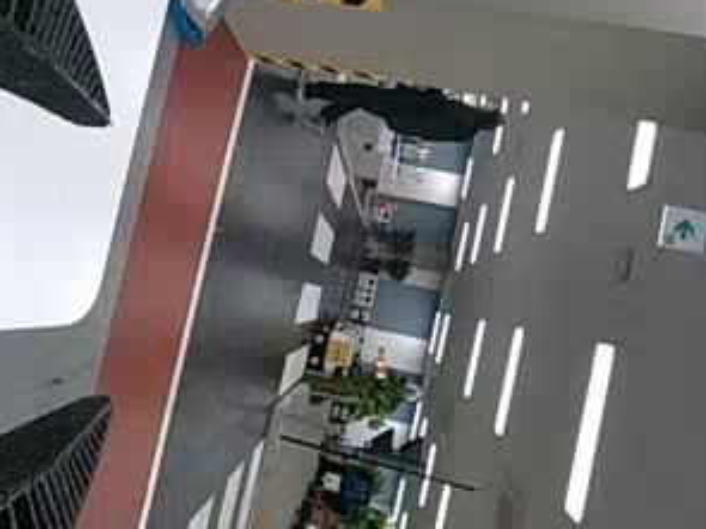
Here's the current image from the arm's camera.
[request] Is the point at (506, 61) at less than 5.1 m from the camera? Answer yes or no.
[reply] Yes.
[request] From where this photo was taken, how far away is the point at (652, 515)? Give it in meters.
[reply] 2.857 m.
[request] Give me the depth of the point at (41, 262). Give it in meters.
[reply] 0.398 m.
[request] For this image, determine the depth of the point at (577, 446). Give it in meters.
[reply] 3.873 m.
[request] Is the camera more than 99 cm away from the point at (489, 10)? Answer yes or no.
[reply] Yes.
